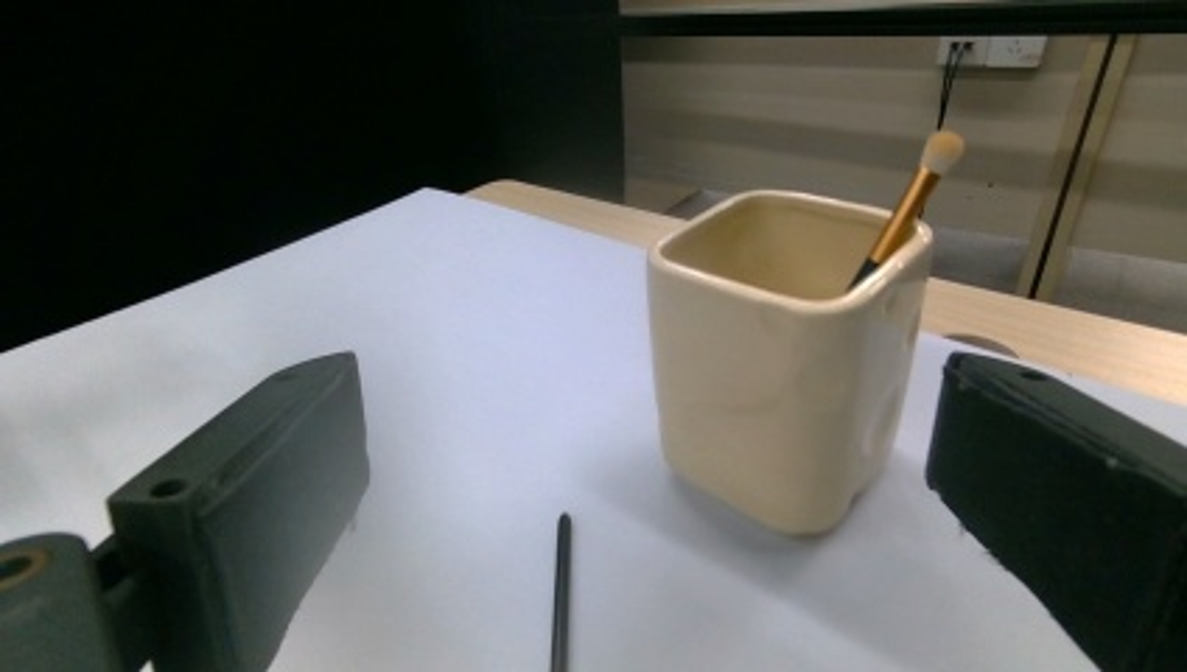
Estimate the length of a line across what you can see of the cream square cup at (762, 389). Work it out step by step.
Physical size ≈ 13.0 cm
Endpoints: (739, 509), (802, 194)
Size in pixels = √((802 − 739)² + (509 − 194)²) = 321 px
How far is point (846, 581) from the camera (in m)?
0.221
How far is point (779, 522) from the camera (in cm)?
23.1
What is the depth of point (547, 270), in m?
0.462
